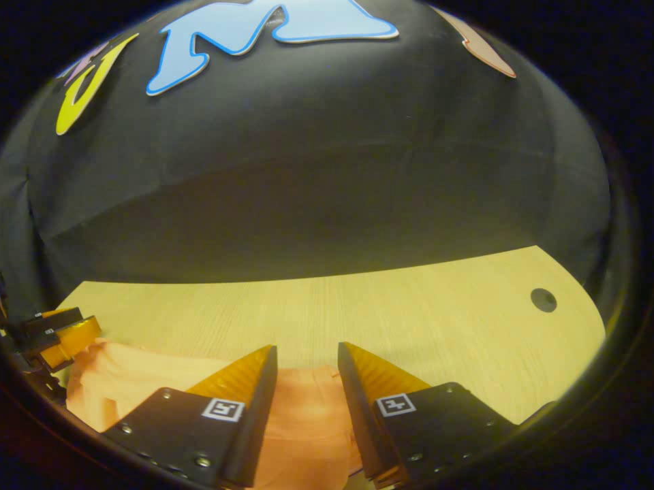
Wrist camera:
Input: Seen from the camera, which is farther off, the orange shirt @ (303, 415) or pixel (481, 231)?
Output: pixel (481, 231)
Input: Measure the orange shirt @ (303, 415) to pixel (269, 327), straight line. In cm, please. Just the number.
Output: 12.3
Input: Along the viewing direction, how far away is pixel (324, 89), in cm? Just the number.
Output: 17.7
